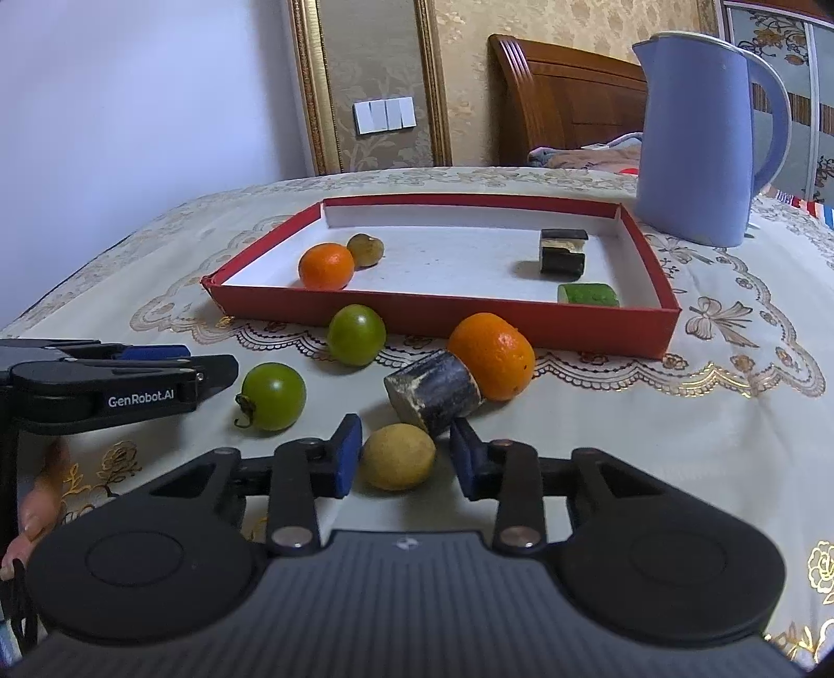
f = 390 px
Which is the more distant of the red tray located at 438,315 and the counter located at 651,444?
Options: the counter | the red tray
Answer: the red tray
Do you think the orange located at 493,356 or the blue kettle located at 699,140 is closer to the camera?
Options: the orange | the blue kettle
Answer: the orange
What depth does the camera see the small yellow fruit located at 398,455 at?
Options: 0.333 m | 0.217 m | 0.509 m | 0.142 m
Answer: 0.142 m
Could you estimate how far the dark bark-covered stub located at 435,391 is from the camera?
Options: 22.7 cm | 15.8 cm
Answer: 15.8 cm
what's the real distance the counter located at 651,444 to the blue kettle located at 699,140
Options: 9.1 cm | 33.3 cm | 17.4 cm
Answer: 33.3 cm
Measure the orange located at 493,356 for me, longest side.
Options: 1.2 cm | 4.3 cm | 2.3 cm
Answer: 4.3 cm
